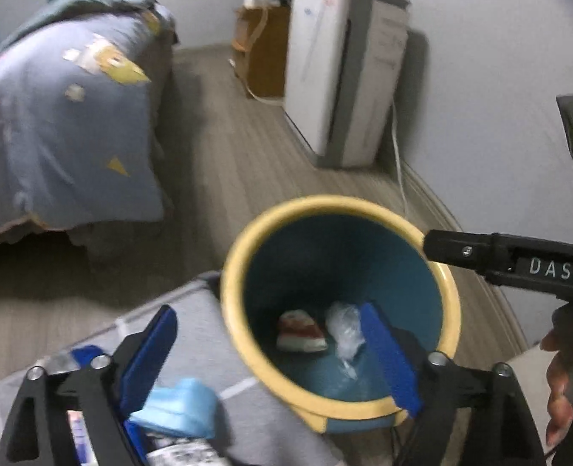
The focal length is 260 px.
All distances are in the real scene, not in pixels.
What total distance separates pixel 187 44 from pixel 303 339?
2.91 metres

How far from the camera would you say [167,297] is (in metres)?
0.25

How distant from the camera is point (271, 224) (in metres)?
0.29

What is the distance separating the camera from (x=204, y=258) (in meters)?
0.56

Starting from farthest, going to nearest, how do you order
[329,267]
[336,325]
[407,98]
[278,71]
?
1. [278,71]
2. [407,98]
3. [336,325]
4. [329,267]

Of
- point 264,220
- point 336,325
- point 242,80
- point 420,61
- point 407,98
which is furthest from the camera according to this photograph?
point 242,80

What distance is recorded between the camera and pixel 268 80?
3.741 ft

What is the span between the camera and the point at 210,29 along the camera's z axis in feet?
6.63

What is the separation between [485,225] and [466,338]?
280 mm

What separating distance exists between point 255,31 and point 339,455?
1.36 m

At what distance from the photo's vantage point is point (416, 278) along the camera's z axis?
310 millimetres

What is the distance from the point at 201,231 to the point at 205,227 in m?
0.02

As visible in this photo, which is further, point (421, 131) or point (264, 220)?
point (421, 131)

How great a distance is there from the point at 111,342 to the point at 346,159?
0.81 metres

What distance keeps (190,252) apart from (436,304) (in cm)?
50.4

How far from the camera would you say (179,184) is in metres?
0.72

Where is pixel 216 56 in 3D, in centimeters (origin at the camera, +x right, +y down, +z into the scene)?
(-61.9, -165.2, 197.0)

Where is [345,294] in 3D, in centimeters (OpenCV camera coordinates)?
(10.3, 10.6, 43.7)

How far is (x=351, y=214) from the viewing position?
332mm

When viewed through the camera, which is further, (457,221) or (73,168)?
(457,221)

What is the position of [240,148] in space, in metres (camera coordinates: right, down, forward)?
(-0.158, -0.298, 0.875)

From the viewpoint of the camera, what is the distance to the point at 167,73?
4.145 feet
